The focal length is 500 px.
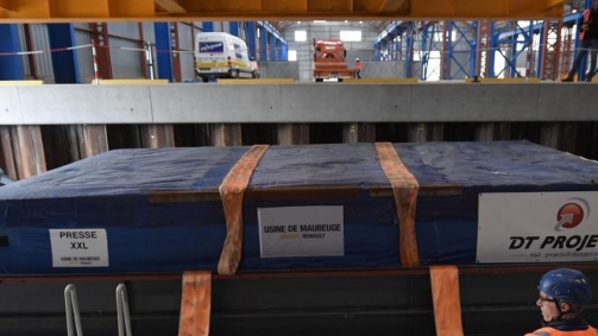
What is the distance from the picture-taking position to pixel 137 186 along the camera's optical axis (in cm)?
465

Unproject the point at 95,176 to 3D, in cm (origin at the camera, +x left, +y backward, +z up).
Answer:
(201, -530, -12)

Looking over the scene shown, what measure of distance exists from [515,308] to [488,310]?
0.25 meters

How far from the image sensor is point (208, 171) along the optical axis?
203 inches

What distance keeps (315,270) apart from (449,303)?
1.21m

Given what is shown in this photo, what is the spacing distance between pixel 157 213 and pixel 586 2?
19270mm

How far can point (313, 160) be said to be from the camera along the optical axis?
5.58 meters

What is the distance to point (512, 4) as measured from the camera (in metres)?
7.57

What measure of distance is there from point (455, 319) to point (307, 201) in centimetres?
165

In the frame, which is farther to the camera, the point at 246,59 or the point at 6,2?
the point at 246,59

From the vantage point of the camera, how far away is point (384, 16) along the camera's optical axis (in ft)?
25.1

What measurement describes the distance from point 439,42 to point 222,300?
125 feet

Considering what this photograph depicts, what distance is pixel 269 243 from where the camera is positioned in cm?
443

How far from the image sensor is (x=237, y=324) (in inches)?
177

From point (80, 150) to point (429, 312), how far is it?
8549mm

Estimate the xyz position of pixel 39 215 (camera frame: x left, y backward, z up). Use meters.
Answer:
(2.18, -4.52, -0.44)

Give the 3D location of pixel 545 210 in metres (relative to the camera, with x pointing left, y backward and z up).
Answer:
(-2.19, -4.22, -0.38)

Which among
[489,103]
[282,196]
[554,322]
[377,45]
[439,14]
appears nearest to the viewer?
[554,322]

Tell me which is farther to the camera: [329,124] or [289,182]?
[329,124]

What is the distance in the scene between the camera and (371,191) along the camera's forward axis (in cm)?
428

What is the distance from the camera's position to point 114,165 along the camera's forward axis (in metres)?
5.89

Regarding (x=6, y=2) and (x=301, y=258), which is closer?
(x=301, y=258)

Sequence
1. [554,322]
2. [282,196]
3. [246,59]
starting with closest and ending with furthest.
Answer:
[554,322], [282,196], [246,59]
